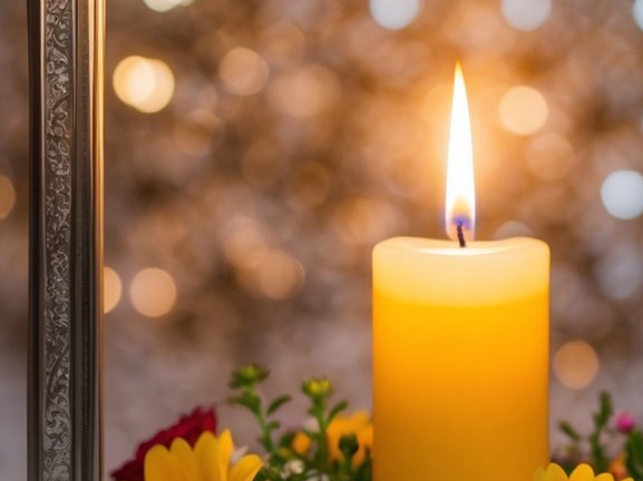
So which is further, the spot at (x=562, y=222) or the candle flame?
spot at (x=562, y=222)

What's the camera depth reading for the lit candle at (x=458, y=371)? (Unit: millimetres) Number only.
855

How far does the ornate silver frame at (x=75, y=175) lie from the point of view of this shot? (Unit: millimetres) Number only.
821

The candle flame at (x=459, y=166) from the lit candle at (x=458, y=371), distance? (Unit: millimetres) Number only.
94

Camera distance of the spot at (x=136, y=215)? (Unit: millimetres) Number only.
1177

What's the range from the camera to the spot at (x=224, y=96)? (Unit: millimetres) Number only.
1175

